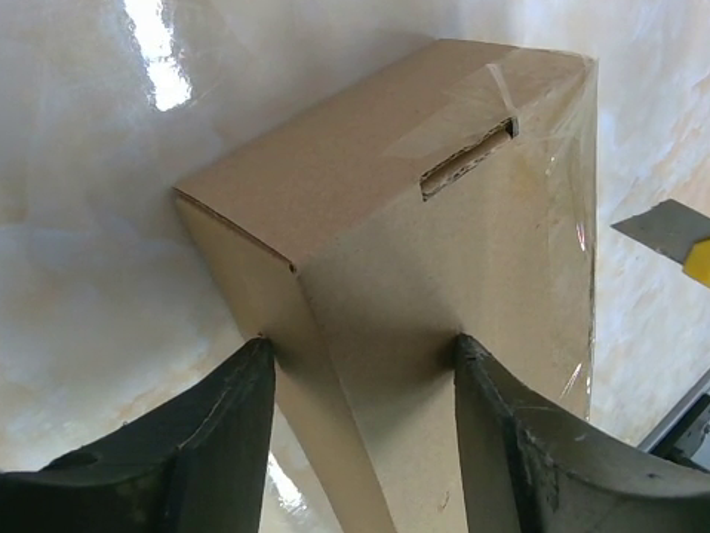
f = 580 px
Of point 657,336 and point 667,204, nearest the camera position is point 667,204.
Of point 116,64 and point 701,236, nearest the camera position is point 116,64.
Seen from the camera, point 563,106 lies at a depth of 13.3 cm.
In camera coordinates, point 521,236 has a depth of 14.2 cm.
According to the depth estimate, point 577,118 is 13.8 cm from the camera.
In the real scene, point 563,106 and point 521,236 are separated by 3.2 cm, point to point.
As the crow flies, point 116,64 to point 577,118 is 10.4 cm.
